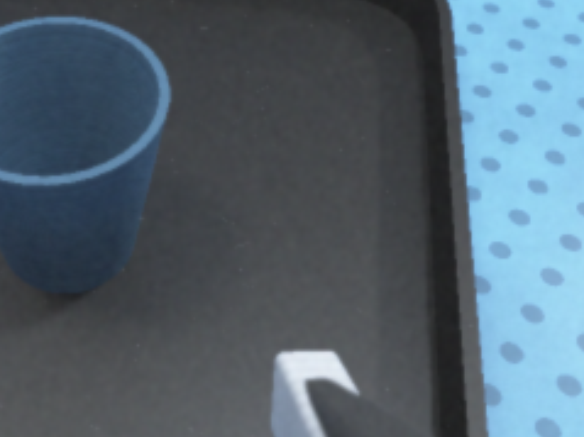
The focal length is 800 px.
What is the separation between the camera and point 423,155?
341 mm

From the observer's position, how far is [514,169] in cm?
34.7

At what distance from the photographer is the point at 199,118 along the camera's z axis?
33.6cm

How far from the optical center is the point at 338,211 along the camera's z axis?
0.317 m

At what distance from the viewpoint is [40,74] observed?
26.2 centimetres

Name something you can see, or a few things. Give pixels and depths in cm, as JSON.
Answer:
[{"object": "cup", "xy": [57, 125], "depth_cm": 28.0}, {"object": "tray", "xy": [10, 384], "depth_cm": 25.2}]

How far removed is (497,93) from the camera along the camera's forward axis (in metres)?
0.373
